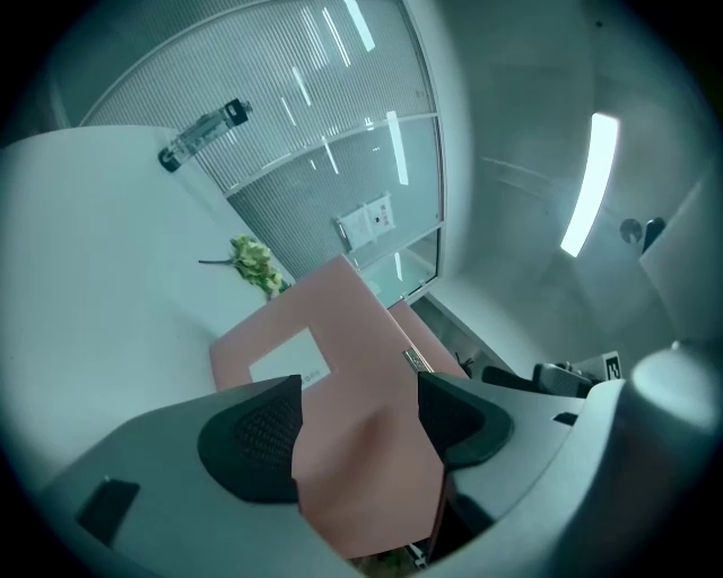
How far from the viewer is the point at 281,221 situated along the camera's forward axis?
1.064 m

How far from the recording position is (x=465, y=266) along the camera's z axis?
2.641 m

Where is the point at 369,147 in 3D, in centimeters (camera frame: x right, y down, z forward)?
(6.6, -102.5, 99.9)

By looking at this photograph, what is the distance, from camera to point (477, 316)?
6.903 ft

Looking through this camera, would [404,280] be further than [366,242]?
Yes

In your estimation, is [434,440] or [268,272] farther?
[268,272]

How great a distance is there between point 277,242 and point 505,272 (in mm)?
2928

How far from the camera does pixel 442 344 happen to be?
0.312 m

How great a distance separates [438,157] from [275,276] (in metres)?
1.734

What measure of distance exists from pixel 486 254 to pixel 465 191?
1.102 metres

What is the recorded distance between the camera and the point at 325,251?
4.512 feet

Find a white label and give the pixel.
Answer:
[284, 362]

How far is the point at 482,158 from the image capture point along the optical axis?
1393 millimetres

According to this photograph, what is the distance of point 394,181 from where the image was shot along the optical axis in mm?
1251

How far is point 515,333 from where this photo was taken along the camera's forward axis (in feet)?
5.805

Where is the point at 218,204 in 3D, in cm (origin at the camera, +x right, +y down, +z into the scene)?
(-52.7, -32.2, 48.5)

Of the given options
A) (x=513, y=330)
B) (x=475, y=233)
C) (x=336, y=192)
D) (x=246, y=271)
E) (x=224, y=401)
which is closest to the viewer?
(x=224, y=401)

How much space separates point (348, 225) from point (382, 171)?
50.7cm
